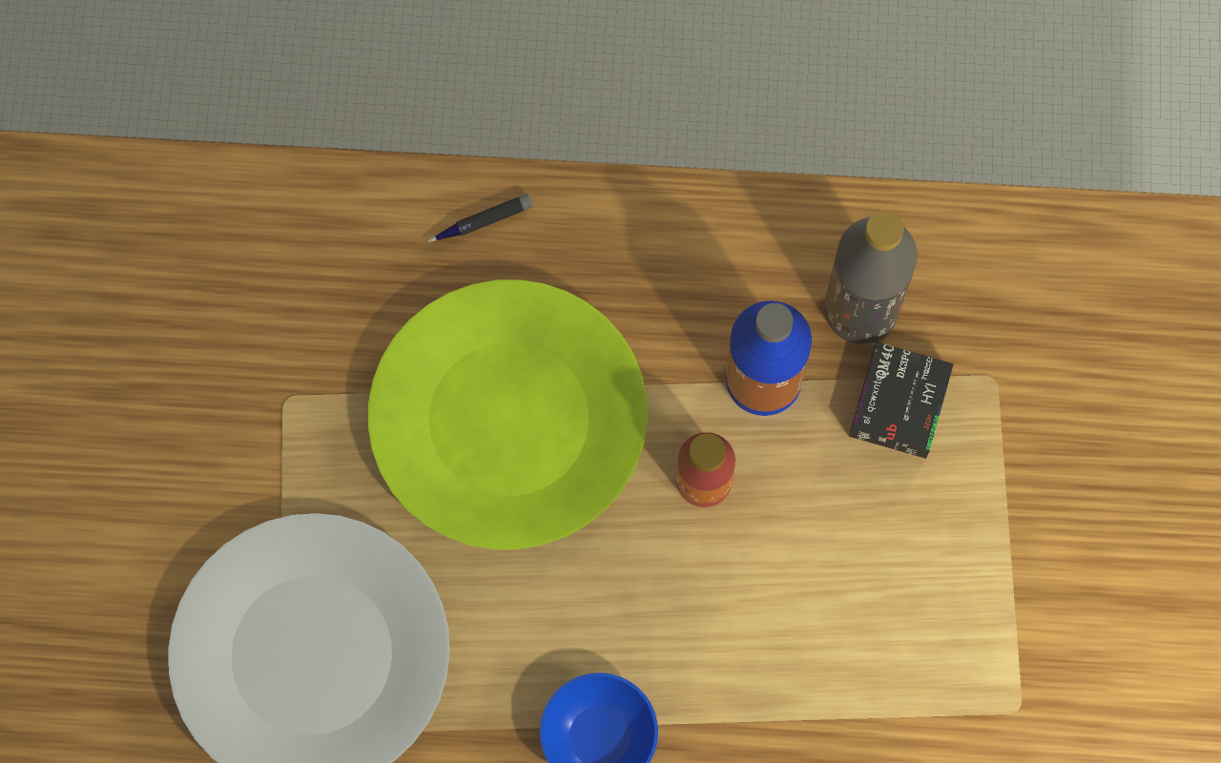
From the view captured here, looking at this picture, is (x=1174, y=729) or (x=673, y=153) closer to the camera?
(x=1174, y=729)

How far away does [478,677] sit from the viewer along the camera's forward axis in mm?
2084

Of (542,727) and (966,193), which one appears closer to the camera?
(542,727)

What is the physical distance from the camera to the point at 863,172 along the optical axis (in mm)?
3135

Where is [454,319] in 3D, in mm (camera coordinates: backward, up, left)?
(-2157, 55, 139)

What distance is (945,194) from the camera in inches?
86.74

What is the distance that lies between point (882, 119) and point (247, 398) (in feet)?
4.124

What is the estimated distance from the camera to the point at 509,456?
2133 mm

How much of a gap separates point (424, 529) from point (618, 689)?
8.77 inches

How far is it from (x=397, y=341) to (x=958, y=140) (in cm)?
122.1

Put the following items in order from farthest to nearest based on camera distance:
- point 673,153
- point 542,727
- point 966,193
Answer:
point 673,153 → point 966,193 → point 542,727

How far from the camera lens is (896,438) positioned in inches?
83.03

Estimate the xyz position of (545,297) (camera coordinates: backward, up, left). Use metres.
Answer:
(-2.156, 0.075, 0.058)

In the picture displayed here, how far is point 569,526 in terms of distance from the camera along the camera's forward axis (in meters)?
2.096

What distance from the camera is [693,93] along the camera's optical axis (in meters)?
3.167

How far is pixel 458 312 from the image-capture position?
215.7 cm

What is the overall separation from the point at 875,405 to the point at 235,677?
1.971 feet
